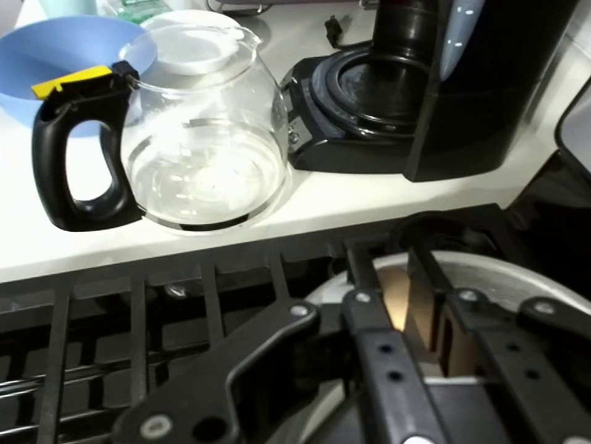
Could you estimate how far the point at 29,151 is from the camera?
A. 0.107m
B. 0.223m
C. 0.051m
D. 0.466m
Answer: D.
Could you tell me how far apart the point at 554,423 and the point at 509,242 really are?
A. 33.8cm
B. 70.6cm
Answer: A.
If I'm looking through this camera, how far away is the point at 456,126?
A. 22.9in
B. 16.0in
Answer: B.
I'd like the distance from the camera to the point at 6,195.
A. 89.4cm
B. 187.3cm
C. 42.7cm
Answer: C.
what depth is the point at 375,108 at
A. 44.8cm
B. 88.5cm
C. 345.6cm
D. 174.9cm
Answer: A.
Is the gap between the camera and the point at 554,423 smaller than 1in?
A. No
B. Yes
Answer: A.
